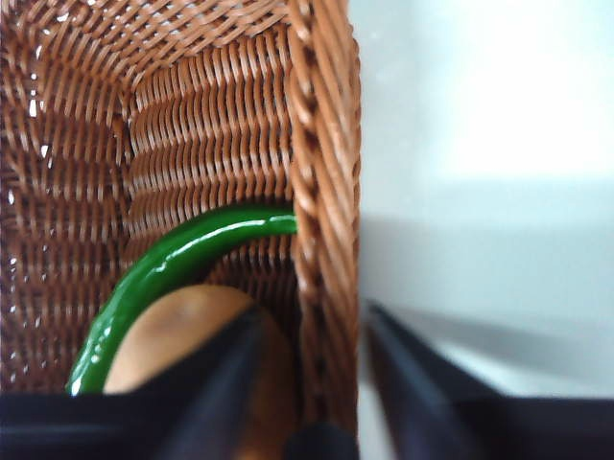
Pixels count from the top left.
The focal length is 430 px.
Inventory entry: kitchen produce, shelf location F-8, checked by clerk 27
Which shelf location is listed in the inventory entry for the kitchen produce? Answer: Shelf location F-8
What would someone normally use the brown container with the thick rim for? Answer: It is normally used for holding or carrying things such as food.
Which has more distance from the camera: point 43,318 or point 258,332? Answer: point 43,318
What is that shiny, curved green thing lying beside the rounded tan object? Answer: It looks like a long green chili pepper.
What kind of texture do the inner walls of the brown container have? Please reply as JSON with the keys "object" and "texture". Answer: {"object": "brown container", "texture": "woven wicker"}
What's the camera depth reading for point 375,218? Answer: roughly 16.7 cm
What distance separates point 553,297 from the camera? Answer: roughly 13.4 cm
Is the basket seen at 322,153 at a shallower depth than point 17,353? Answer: yep
